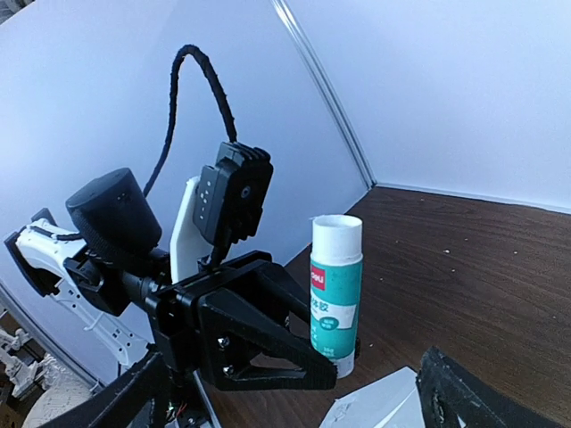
Comparing the point at (421,303) with the point at (211,94), the nearer to the camera is the point at (421,303).
Weighing the point at (139,12) against the point at (532,291) for camera distance, the nearer is the point at (532,291).
Looking through the camera, the point at (69,290) is about 0.389 metres away.
The camera's distance to the point at (543,222) comes out to 0.436 metres.
Along the camera's viewing axis, the point at (290,206) is 0.832 metres out.
